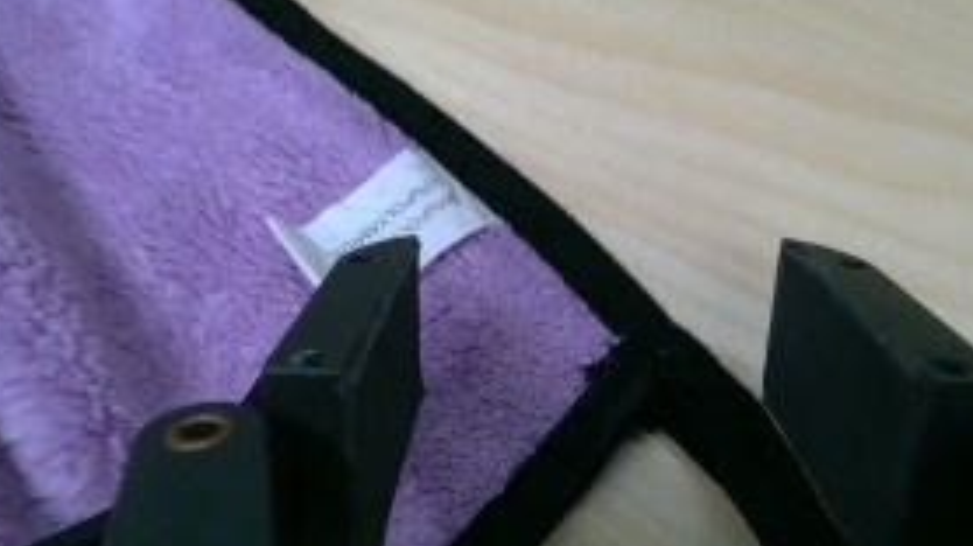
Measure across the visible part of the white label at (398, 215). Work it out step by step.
Actual size ≈ 2.7 cm
Opposite edges: (299, 264), (460, 186)
Size in pixels = √((460 − 299)² + (264 − 186)²) = 179 px
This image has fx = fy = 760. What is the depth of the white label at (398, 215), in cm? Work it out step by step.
Distance = focal length × actual size / size in pixels = 760 × 2.7 / 179 = 11.5 cm
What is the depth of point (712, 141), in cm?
13.9
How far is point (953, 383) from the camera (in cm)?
6.4
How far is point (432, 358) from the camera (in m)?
0.10
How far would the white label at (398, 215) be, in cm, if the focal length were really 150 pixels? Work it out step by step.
Distance = focal length × actual size / size in pixels = 150 × 2.7 / 179 = 2.3 cm
